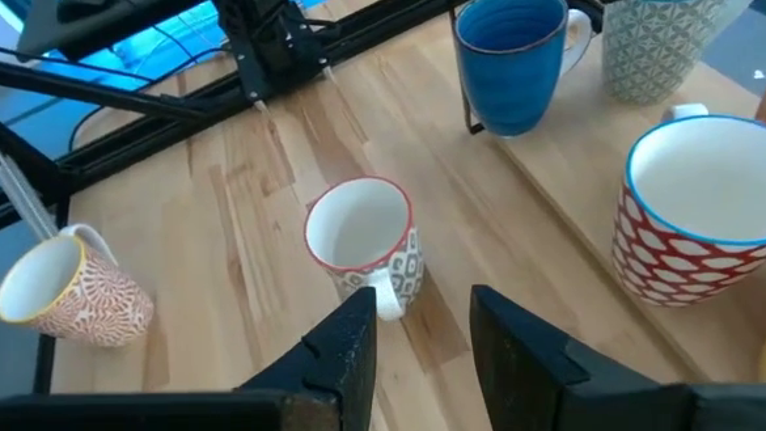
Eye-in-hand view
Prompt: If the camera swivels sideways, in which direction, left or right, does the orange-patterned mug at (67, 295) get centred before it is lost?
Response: left

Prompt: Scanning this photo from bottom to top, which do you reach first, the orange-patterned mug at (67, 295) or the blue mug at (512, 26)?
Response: the orange-patterned mug

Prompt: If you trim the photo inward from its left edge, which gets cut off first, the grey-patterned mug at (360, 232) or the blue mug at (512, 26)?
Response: the grey-patterned mug

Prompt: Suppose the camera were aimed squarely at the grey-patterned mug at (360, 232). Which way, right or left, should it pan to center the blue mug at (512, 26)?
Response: right

